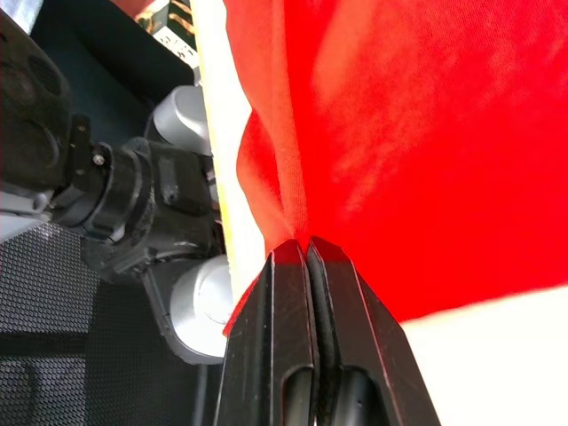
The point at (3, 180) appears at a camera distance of 16 cm.
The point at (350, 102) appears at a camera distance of 12 cm.
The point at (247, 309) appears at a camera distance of 7 cm.
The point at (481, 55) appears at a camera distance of 12 cm.
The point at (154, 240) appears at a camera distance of 28 cm.
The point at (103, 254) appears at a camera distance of 30 cm.
